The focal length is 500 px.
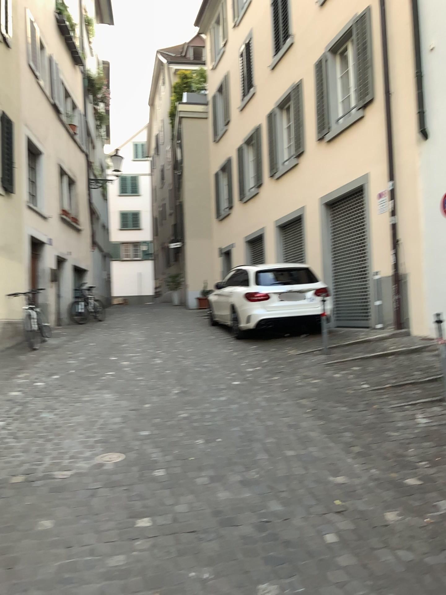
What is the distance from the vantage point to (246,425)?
4.18 meters

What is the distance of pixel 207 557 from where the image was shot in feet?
7.56

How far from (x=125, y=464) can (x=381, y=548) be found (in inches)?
68.0

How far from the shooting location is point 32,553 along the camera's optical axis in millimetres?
2361

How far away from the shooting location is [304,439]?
3824mm

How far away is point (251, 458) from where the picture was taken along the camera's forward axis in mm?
3467

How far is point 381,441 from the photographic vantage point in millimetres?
3754

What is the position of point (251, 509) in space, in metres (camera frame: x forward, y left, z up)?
(2.74, -0.15, -1.17)

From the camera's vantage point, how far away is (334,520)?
2.61 m

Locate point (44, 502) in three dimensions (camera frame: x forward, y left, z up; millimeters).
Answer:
(2850, 1030, -1181)

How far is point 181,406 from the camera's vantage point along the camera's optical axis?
472 centimetres

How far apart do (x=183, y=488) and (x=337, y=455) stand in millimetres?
1145

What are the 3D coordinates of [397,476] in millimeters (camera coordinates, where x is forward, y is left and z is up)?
(3141, -1094, -1140)

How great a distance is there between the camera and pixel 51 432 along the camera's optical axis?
13.1ft
